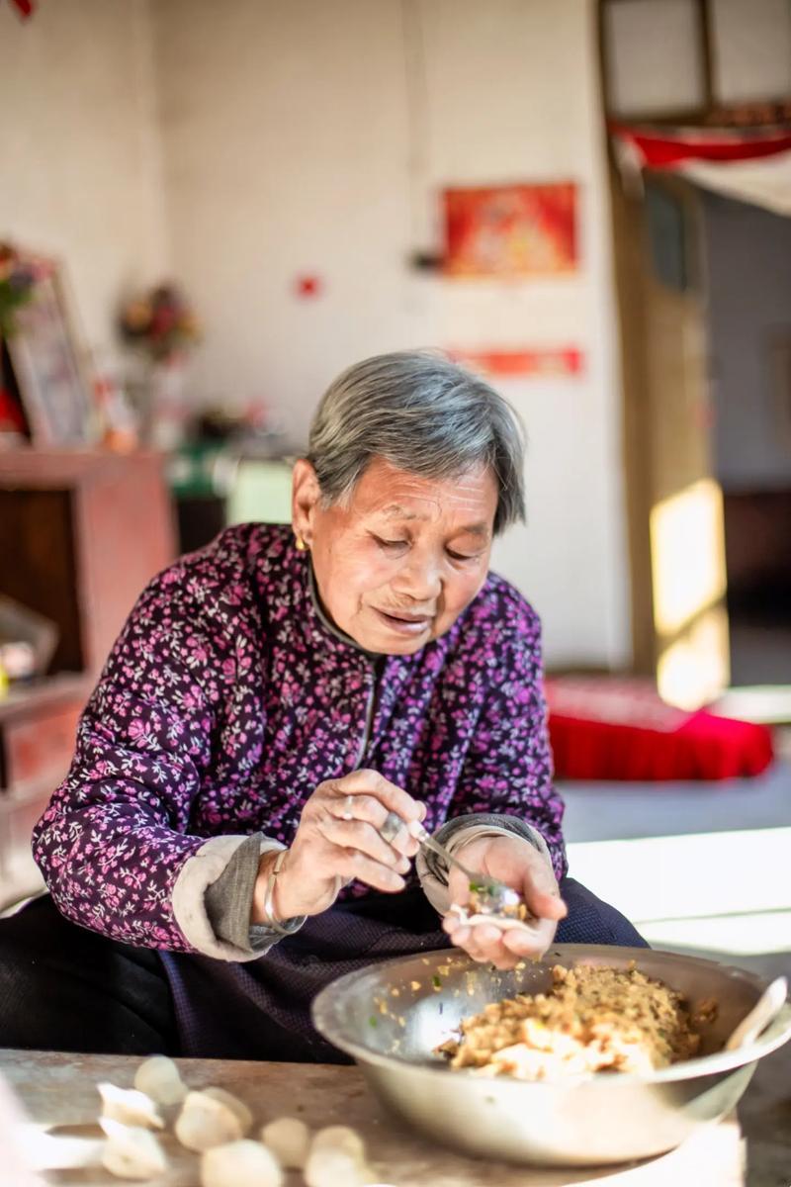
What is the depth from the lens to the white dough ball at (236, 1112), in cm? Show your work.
Opposite edges: (207, 1087), (249, 1134)
Real span parallel to the image plane ≈ 5.6 cm
Span in pixels = √((249 - 207)² + (1134 - 1087)²) = 63 px
Focal length ≈ 1340 px
Depth = focal length · real span / span in pixels = 1340 · 5.6 / 63 = 119.1 cm
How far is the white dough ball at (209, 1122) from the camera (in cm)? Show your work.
Opposite edges: (174, 1128), (243, 1128)
Real span parallel to the image plane ≈ 5.9 cm
Span in pixels = 243 - 174 = 69 px
Depth = focal length · real span / span in pixels = 1340 · 5.9 / 69 = 114.6 cm
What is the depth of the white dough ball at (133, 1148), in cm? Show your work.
Opposite edges: (101, 1156), (165, 1156)
Real span parallel to the image plane ≈ 5.3 cm
Span in pixels = 165 - 101 = 64 px
Depth = focal length · real span / span in pixels = 1340 · 5.3 / 64 = 111.0 cm
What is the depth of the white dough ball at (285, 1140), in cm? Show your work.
Opposite edges: (287, 1117), (287, 1170)
Real span parallel to the image plane ≈ 4.5 cm
Span in pixels = 1170 - 1117 = 53 px
Depth = focal length · real span / span in pixels = 1340 · 4.5 / 53 = 113.8 cm
